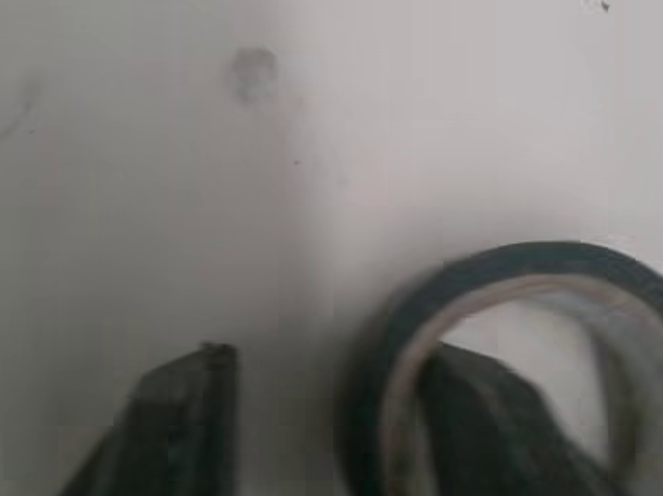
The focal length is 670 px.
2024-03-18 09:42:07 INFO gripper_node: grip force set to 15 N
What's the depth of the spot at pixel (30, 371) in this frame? Around 0.091 m.
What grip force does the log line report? The log line reports a grip force of 15 N.
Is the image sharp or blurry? The image is blurry and low in detail, with fairly dim lighting.
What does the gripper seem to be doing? It seems to be picking up or placing a roll of tape, with one finger inside the ring.
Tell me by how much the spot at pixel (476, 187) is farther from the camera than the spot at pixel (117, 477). Around 0.041 m.
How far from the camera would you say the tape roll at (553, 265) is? Around 0.092 m.
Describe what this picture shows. Two dark gripper fingers reach over a pale, slightly marked surface, with one of them inside a dark-edged roll of tape at the lower right.
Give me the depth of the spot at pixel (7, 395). Around 0.091 m.
